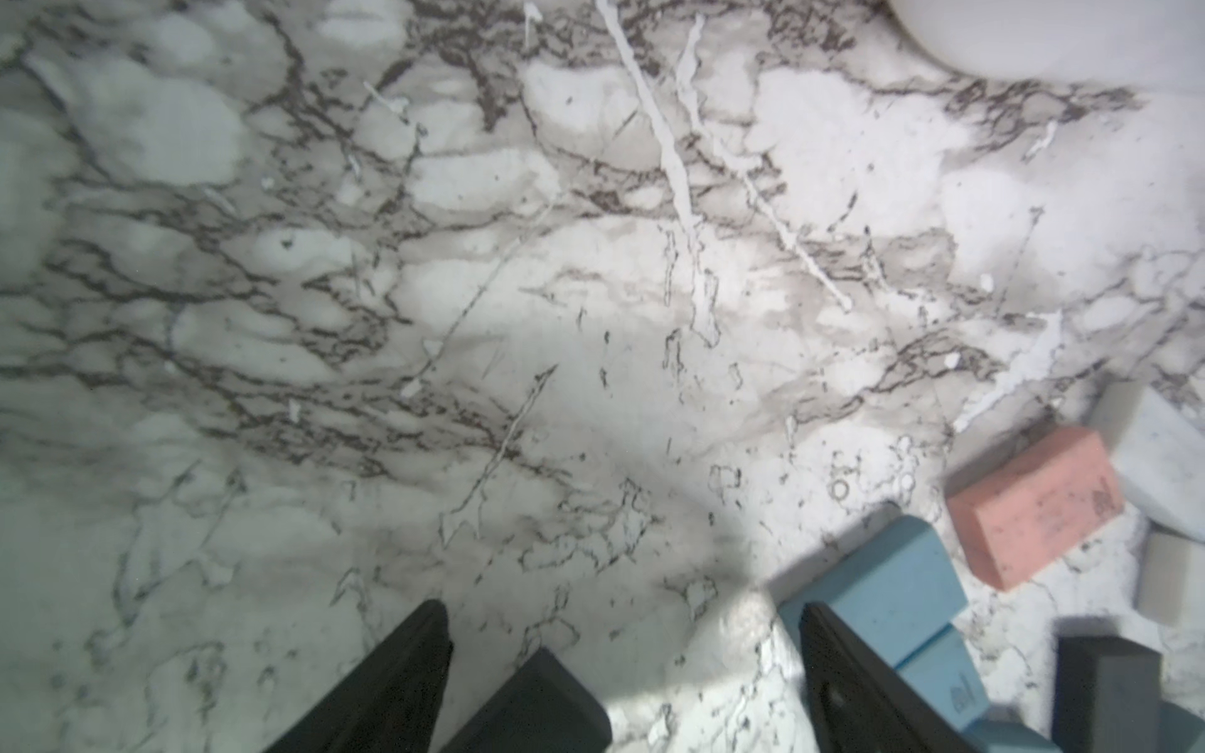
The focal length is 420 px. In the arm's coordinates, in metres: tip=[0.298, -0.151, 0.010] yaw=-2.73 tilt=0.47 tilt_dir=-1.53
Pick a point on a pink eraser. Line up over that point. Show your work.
Pink eraser: at (1044, 503)
Going straight down, the gripper lands at: (615, 616)
Offset right in the picture ≈ 0.109 m
Offset up in the picture ≈ 0.020 m
Picture right, in the arm's axes = (cos(yaw), sin(yaw)) = (cos(-2.73), sin(-2.73)) = (-0.916, -0.400)
Picture up, in the arm's axes = (-sin(yaw), cos(yaw)) = (0.400, -0.916)
Move = offset right · picture right + offset up · picture up = 0.109 · (-0.916, -0.400) + 0.020 · (0.400, -0.916) = (-0.092, -0.062) m
Target = tip + move = (0.298, -0.151) + (-0.092, -0.062) = (0.206, -0.213) m
Distance to move = √((-0.092)² + (-0.062)²) = 0.111 m
Lined up before moving (within 0.02 m)? 0.111 ≥ 0.02, so no
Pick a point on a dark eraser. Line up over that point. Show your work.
Dark eraser: at (1106, 676)
Going straight down, the gripper lands at: (615, 616)
Offset right in the picture ≈ 0.137 m
Offset up in the picture ≈ -0.027 m
Picture right, in the arm's axes = (cos(yaw), sin(yaw)) = (cos(-2.73), sin(-2.73)) = (-0.916, -0.400)
Picture up, in the arm's axes = (-sin(yaw), cos(yaw)) = (0.400, -0.916)
Move = offset right · picture right + offset up · picture up = 0.137 · (-0.916, -0.400) + (-0.027) · (0.400, -0.916) = (-0.136, -0.030) m
Target = tip + move = (0.298, -0.151) + (-0.136, -0.030) = (0.162, -0.181) m
Distance to move = √((-0.136)² + (-0.030)²) = 0.139 m
Lined up before moving (within 0.02 m)? 0.139 ≥ 0.02, so no
